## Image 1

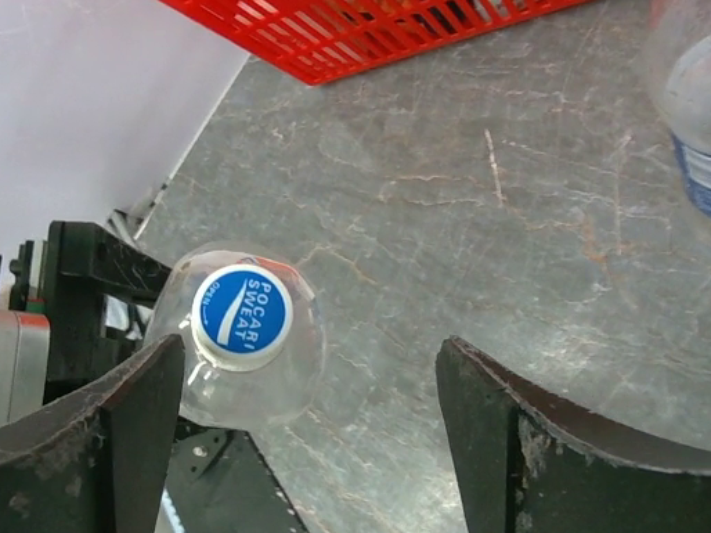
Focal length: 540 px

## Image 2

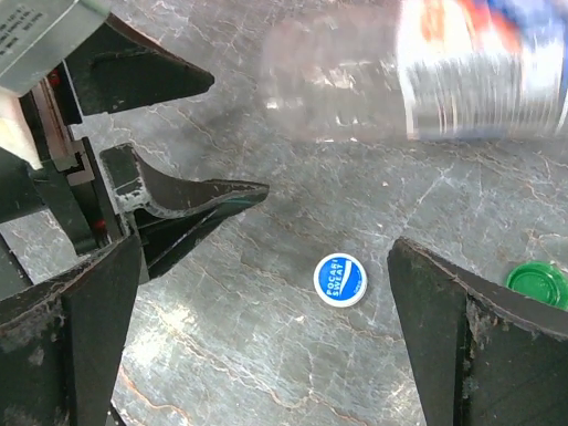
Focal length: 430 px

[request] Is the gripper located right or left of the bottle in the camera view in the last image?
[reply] left
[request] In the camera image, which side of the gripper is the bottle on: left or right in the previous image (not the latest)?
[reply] left
